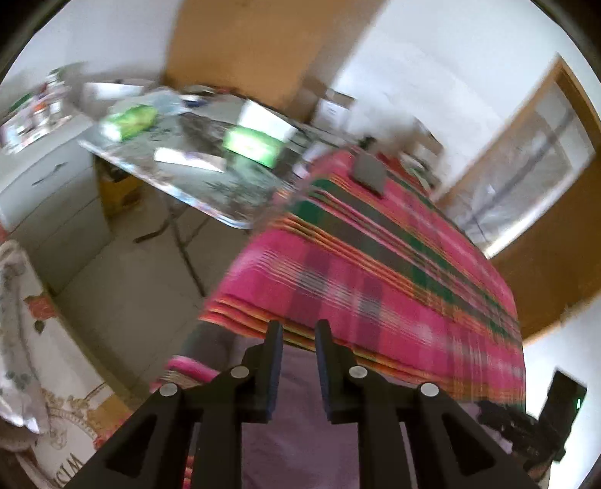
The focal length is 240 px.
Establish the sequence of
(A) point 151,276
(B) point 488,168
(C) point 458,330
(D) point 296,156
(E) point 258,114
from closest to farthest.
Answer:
(C) point 458,330 < (E) point 258,114 < (D) point 296,156 < (A) point 151,276 < (B) point 488,168

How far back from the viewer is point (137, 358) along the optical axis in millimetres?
612

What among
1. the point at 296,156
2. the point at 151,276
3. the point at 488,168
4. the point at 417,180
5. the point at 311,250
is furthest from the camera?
the point at 488,168

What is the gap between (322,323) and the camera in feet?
0.372

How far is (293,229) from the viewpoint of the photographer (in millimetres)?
274

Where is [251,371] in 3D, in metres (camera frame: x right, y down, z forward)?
(-0.018, 0.045, 0.073)

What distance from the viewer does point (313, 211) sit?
307mm

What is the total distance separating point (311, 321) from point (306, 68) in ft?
3.078

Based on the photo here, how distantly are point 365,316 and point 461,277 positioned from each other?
1.032 feet

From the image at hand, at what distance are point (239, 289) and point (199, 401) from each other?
146mm

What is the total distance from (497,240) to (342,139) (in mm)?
1588

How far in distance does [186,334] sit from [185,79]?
1223 millimetres

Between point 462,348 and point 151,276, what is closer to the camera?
point 462,348

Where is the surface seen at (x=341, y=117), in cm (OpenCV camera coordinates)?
(23.3, -73.3, 118.8)

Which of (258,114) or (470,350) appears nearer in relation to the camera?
(470,350)

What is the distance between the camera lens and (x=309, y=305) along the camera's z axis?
223mm

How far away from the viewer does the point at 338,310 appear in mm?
235

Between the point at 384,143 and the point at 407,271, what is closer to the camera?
the point at 407,271

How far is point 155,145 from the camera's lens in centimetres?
44.5

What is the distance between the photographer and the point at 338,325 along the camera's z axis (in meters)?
0.223

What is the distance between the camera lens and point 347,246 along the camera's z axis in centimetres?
29.7

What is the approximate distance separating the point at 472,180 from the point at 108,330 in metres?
2.291

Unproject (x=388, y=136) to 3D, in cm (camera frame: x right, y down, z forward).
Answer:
(53.3, -66.7, 125.3)
